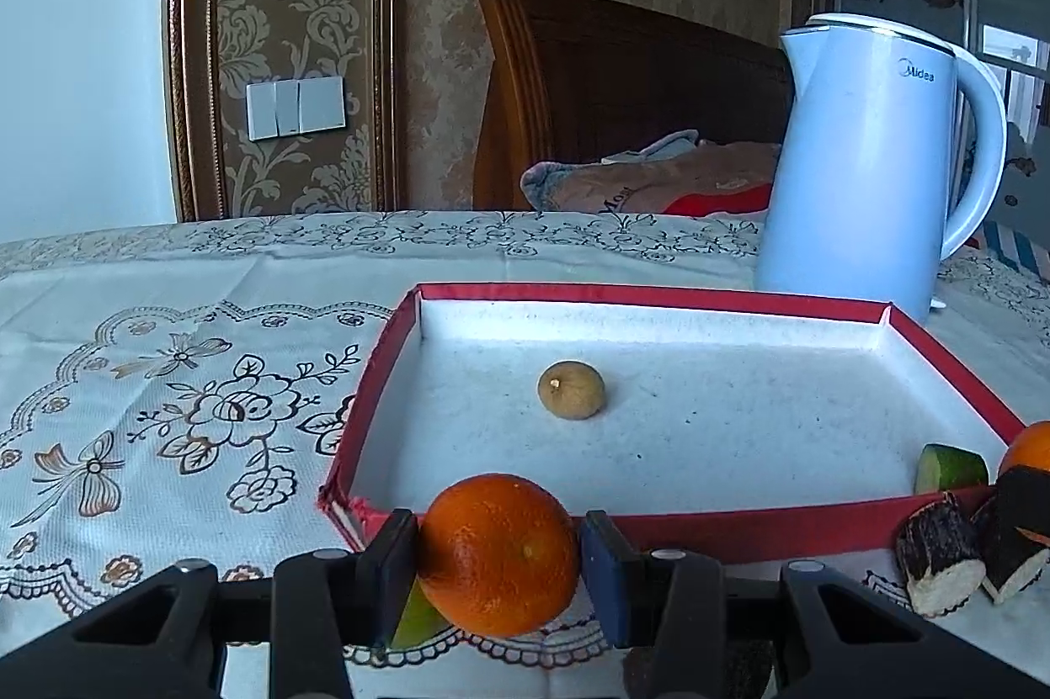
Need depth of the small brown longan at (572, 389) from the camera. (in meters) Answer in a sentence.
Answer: Seen from the camera, the small brown longan at (572, 389) lies at a depth of 0.295 m.
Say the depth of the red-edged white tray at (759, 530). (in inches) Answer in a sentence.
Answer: Relative to the camera, the red-edged white tray at (759, 530) sits at a depth of 8.1 in.
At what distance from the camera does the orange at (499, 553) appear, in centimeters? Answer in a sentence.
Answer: The orange at (499, 553) appears at a camera distance of 14.0 cm.
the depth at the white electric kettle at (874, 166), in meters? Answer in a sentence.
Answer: The z-distance from the camera to the white electric kettle at (874, 166) is 0.368 m.
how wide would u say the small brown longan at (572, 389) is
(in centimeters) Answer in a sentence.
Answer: The width across the small brown longan at (572, 389) works out to 3.3 cm.
